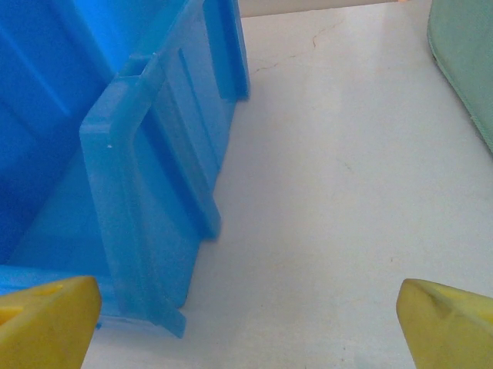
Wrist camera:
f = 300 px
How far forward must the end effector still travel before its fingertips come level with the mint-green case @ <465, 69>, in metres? About 0.157 m.
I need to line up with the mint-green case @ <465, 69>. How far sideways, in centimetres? 15.2 cm to the right.
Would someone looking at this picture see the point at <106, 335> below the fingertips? Yes.
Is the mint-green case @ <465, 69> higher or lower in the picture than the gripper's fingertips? Higher.
